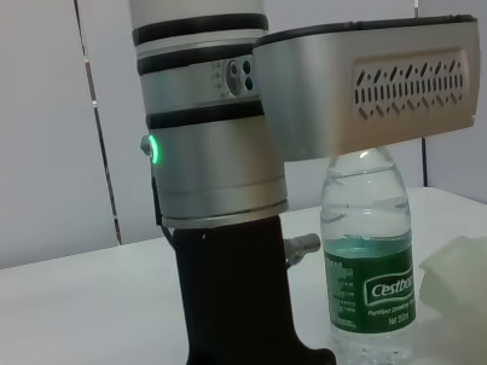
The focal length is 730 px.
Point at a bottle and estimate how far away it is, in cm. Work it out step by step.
Position in the image: (364, 214)
Edge pixels: (325, 263), (411, 256)
Size in pixels = √((411 − 325)² + (263 − 256)²) = 86 px
True size ≈ 5.7 cm
Depth = focal length × true size ÷ size in pixels = 730 × 5.7 ÷ 86 = 48.4 cm
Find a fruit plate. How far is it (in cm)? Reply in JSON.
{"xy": [477, 278], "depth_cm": 55.3}
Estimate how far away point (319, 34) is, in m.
0.24
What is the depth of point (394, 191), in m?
0.48
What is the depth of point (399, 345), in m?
0.50
